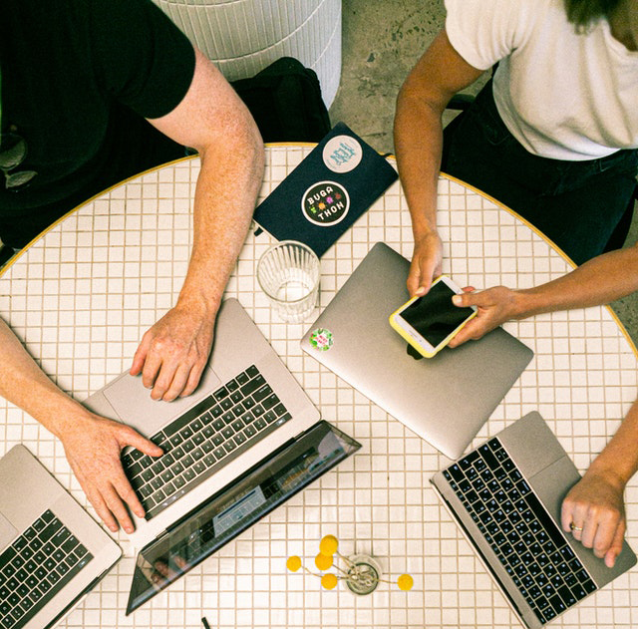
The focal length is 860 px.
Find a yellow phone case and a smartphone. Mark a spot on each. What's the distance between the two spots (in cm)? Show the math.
Yellow phone case: pixel (414, 340), depth: about 126.8 cm
Smartphone: pixel (432, 317), depth: about 128.0 cm
Difference across the image: about 4.4 cm
Depth difference = 128.0 - 126.8 = 1.2 cm
Distance = sqrt(difference across the image^2 + depth difference^2) = sqrt(4.4^2 + 1.2^2) = 4.6 cm
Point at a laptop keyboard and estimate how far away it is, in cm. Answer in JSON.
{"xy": [205, 441], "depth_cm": 129.9}
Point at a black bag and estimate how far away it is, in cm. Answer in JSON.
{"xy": [285, 102], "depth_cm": 153.5}
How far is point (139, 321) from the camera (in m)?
1.364
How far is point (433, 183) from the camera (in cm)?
135.2
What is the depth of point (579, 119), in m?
1.370
